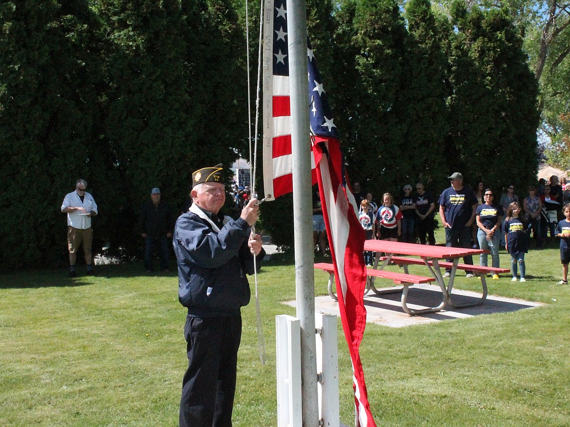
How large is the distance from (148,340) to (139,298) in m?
2.83

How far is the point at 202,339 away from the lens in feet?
13.4

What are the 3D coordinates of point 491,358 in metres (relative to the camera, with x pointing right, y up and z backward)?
(2.12, -1.48, -6.55)

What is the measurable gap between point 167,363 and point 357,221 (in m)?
3.28

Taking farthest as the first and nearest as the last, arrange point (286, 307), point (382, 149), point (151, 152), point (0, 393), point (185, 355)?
point (382, 149), point (151, 152), point (286, 307), point (185, 355), point (0, 393)

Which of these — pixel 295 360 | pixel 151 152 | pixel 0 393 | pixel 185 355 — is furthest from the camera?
pixel 151 152

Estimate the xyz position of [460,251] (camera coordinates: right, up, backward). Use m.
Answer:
(2.55, -0.55, -9.30)

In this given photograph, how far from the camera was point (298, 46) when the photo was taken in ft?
12.1

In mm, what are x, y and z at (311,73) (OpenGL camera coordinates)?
(172, 915, -4161)

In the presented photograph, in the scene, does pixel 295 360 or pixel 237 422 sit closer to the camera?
pixel 295 360

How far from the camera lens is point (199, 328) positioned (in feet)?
13.4

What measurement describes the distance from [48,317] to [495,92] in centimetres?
1392

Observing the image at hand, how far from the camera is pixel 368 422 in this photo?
3.97 metres

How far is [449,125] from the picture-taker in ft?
58.9

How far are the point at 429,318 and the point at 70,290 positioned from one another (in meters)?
6.18

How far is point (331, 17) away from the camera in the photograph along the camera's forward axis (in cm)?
1699

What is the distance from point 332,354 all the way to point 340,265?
1.92 feet

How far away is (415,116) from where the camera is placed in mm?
17289

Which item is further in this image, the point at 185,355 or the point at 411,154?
the point at 411,154

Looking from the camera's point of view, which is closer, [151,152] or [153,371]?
[153,371]

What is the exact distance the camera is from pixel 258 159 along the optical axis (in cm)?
1632

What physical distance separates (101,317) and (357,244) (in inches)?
225

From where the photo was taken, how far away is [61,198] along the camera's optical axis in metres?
13.7
